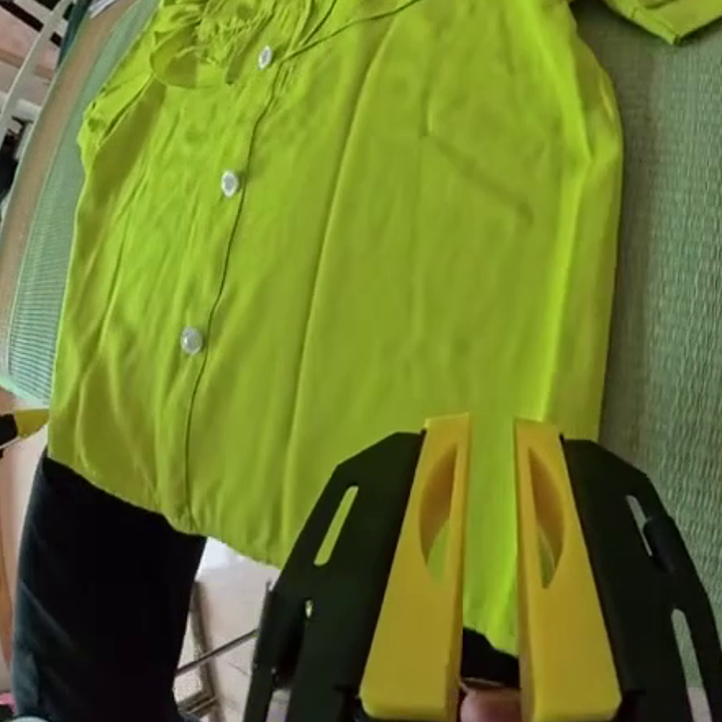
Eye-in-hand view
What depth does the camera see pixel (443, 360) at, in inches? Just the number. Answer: 10.2
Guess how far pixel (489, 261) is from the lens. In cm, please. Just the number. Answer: 25.2
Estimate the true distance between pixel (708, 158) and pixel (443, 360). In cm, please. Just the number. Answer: 19.0
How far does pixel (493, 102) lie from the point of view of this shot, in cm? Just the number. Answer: 26.9
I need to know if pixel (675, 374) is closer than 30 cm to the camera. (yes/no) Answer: Yes
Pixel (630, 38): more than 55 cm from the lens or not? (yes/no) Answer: No
